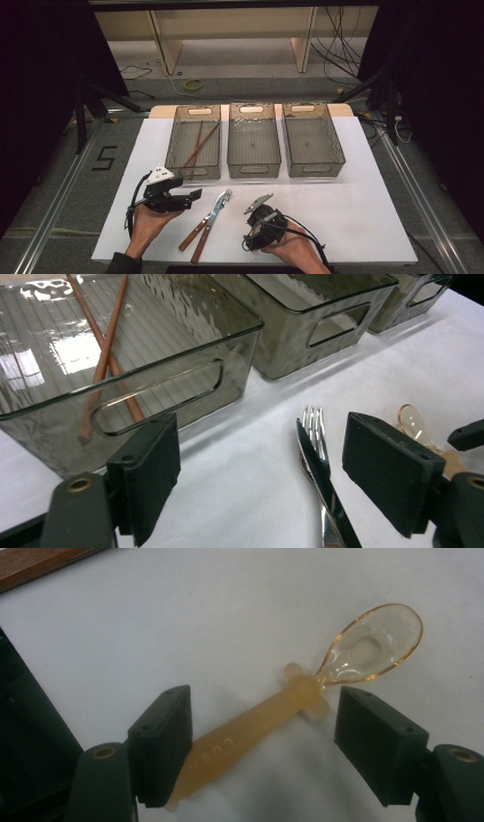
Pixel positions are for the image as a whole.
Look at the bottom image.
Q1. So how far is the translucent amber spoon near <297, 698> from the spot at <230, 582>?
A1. 6.9 centimeters

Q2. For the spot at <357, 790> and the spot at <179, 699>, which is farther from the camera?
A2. the spot at <357, 790>

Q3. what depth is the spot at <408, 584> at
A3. 12.4 centimeters

